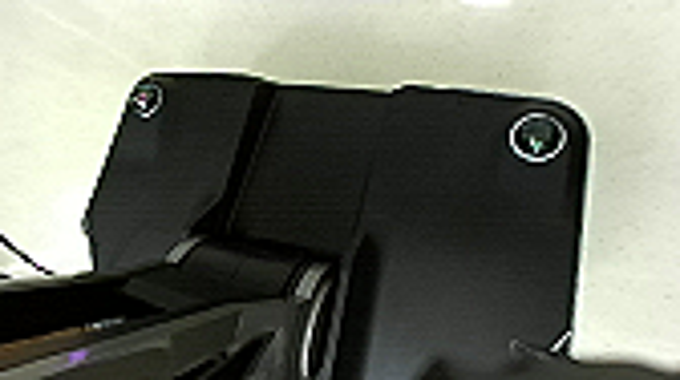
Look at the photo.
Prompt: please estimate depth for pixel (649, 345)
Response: 56.9 centimetres

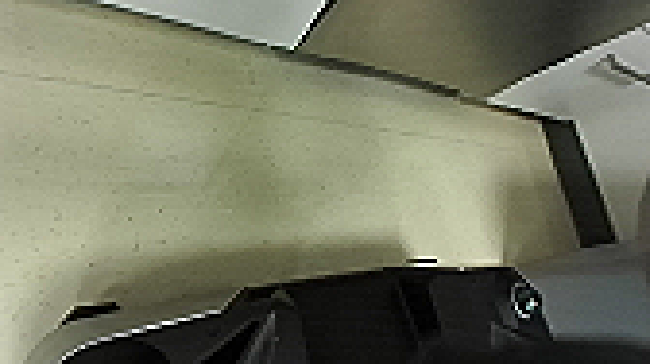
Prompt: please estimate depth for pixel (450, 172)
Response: 105.3 centimetres

